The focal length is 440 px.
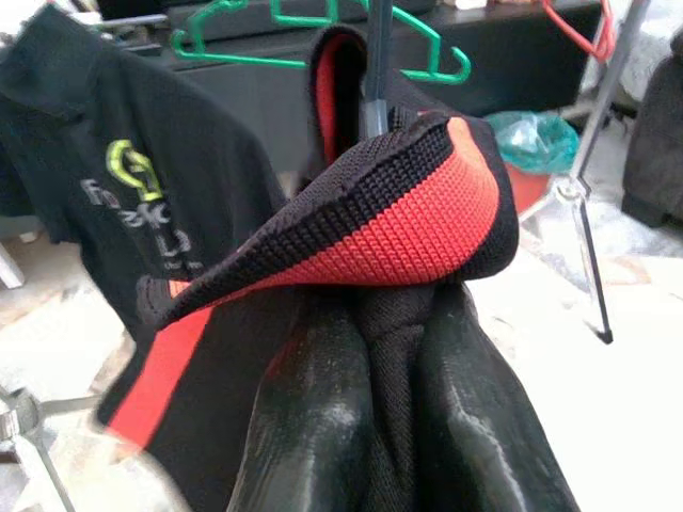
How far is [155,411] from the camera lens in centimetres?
12.6

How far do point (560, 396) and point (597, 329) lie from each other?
0.204 metres

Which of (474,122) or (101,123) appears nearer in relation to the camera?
(474,122)

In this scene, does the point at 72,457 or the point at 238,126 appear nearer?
the point at 238,126

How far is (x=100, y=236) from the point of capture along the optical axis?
0.495m

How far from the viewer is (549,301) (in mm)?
1000

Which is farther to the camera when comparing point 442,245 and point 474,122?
point 474,122

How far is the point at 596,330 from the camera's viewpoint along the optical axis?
0.937m

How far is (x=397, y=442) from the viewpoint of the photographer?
0.062 metres

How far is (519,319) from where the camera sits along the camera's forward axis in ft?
3.158

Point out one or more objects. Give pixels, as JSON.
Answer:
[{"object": "thin grey hanger hook", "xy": [374, 64]}]

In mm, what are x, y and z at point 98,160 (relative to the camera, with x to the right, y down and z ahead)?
(-241, -92, 418)

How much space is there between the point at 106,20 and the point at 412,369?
124.2 centimetres

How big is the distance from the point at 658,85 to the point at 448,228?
4.359 feet

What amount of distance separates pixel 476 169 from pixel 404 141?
0.017 metres

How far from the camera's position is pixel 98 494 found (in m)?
0.738

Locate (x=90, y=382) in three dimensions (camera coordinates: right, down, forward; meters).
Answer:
(-0.524, 0.265, 0.877)

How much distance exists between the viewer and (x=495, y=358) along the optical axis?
2.51 inches
